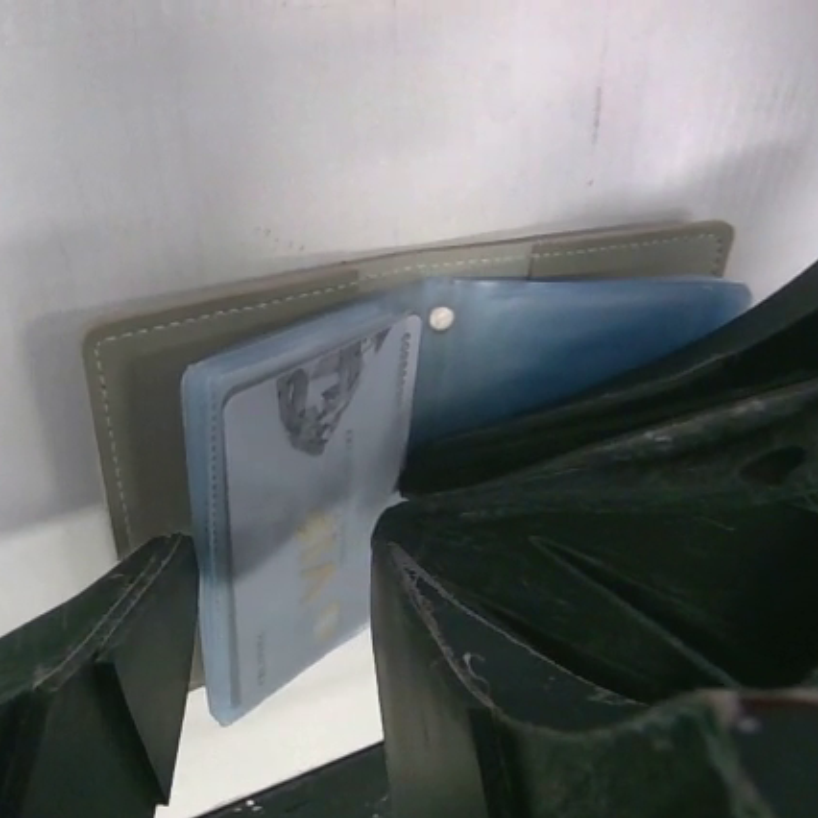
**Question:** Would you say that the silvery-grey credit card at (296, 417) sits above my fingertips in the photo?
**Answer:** yes

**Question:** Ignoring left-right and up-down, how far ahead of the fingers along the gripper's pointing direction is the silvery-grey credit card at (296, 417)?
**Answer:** 1.7 centimetres

